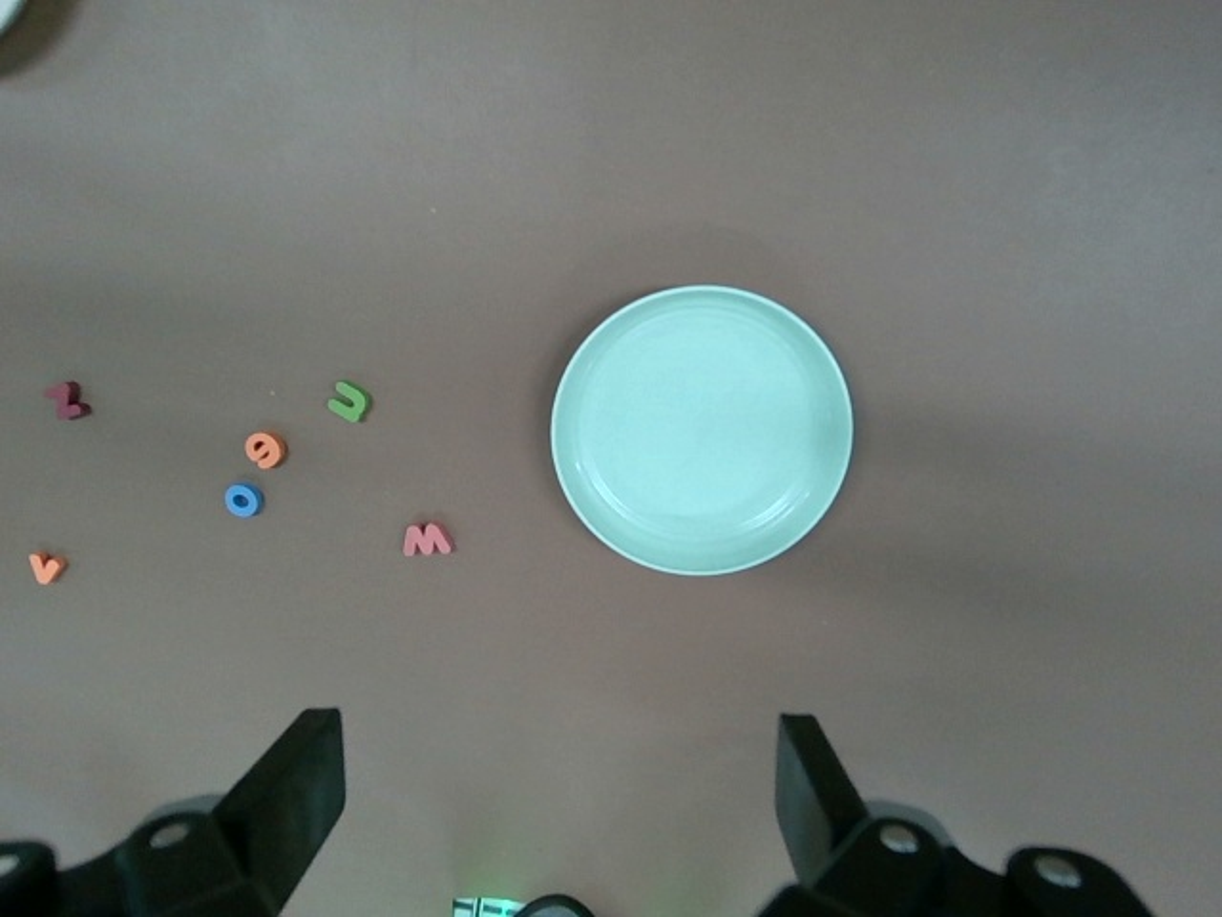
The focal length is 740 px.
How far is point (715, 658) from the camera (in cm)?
56.8
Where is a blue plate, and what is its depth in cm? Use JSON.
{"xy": [701, 415], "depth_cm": 50.4}
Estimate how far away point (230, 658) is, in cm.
59.7
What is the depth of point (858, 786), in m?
0.595
